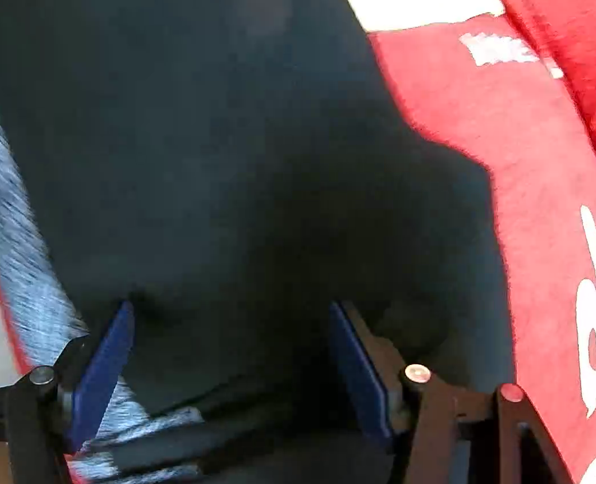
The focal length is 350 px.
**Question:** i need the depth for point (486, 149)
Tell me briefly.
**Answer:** 183 mm, roughly.

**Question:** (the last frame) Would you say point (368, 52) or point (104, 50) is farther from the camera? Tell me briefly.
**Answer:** point (368, 52)

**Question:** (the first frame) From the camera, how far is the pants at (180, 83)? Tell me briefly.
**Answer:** The camera is 125 mm from the pants at (180, 83).

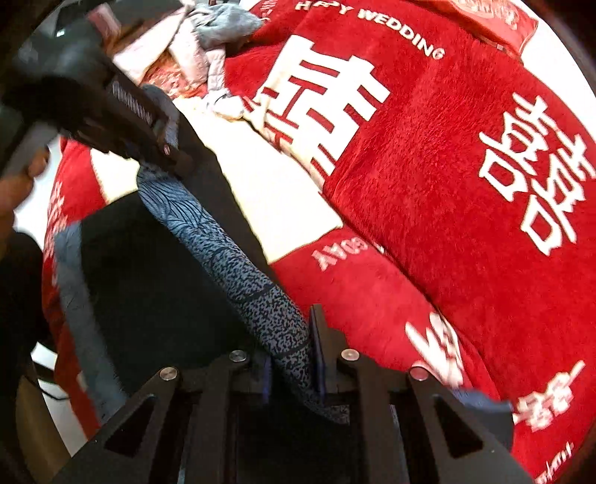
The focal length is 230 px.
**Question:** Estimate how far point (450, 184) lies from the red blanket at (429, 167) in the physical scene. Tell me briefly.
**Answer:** Approximately 44 mm.

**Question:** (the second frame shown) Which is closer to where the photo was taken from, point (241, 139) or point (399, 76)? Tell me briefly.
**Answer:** point (399, 76)

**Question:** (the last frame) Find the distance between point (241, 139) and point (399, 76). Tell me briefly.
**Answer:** Just about 358 mm.

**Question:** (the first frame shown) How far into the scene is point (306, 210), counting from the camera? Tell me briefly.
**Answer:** Its depth is about 136 mm.

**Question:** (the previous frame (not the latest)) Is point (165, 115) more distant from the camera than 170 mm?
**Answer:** nope

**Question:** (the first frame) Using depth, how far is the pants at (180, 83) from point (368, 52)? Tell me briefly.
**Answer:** It comes to 87 mm.

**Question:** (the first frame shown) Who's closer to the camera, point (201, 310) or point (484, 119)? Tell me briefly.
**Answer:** point (201, 310)

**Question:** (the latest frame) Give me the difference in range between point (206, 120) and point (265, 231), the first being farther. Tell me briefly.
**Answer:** Roughly 129 mm farther from the camera.

